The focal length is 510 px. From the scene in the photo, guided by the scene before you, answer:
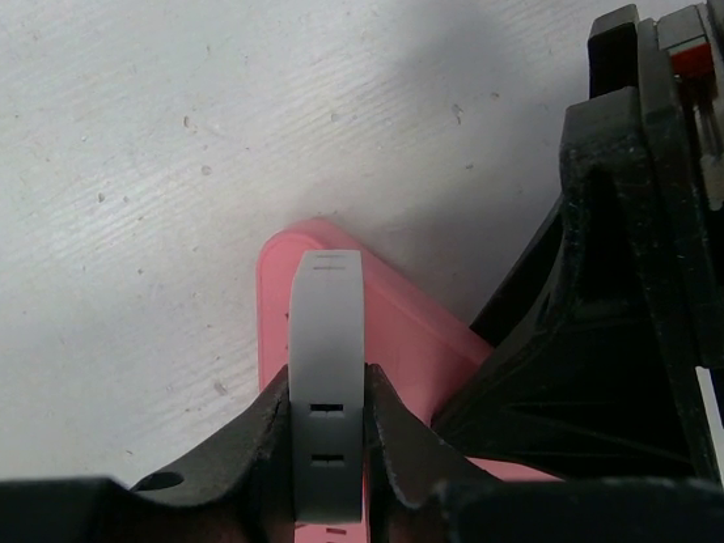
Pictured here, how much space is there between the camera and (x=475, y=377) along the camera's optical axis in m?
0.148

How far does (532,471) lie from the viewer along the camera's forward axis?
0.541 ft

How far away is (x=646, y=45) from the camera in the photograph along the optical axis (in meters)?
0.097

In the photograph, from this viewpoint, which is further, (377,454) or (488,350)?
(488,350)

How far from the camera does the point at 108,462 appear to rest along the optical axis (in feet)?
0.701

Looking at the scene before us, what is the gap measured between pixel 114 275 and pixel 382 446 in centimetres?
15.4

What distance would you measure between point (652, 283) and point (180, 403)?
18.4 cm

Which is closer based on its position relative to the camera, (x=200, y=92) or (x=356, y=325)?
(x=356, y=325)

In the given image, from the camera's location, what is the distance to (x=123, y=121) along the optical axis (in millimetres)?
189

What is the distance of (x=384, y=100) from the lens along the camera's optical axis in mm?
191

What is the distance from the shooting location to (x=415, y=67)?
7.44 inches

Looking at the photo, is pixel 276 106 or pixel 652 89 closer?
pixel 652 89

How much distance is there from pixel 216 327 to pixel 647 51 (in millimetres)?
169

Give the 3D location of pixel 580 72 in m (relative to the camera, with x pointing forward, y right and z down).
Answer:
(0.191, 0.081, -0.074)

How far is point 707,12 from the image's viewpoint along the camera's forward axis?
10.2 centimetres

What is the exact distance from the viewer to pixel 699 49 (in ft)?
0.289

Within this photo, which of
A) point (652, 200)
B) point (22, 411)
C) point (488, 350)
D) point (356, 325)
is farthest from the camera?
point (22, 411)

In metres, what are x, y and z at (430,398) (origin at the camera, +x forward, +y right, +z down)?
(0.167, 0.022, 0.042)

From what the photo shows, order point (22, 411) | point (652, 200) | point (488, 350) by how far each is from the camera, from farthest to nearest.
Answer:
point (22, 411), point (488, 350), point (652, 200)

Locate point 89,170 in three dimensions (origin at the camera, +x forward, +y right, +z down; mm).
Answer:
(192, -103, -38)

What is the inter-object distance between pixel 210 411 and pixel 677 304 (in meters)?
0.179

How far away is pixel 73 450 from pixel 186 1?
18.4 cm

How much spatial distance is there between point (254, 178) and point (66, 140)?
0.071 m
